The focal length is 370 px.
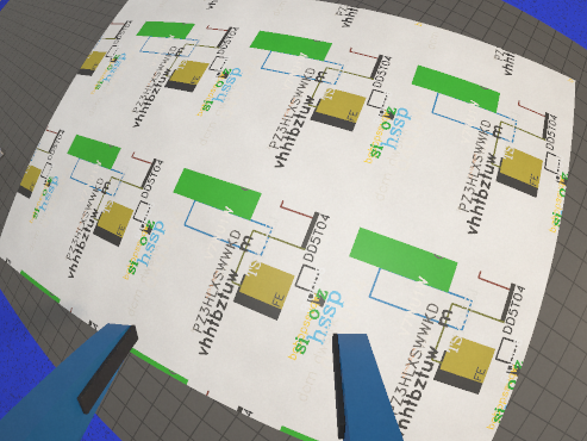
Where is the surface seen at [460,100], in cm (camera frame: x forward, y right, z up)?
(15.6, 7.8, 5.8)

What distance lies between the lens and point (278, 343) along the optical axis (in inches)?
5.65

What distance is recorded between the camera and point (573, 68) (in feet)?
0.49

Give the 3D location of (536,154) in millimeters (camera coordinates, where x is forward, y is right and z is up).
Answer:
(143, 111, 32)

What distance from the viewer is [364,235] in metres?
0.15

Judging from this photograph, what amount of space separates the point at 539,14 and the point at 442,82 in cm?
9.4

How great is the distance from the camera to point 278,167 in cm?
16.3

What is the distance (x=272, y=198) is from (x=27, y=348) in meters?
0.17

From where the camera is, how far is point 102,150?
0.19m

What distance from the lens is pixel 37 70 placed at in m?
0.23

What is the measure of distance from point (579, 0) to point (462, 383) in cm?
24.7

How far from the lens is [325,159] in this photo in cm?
16.0

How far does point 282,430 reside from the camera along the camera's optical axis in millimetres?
134

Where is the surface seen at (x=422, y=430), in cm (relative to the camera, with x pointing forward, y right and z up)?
(12.3, 5.0, -8.3)

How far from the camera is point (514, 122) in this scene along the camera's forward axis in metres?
0.15

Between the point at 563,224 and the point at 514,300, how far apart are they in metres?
0.04
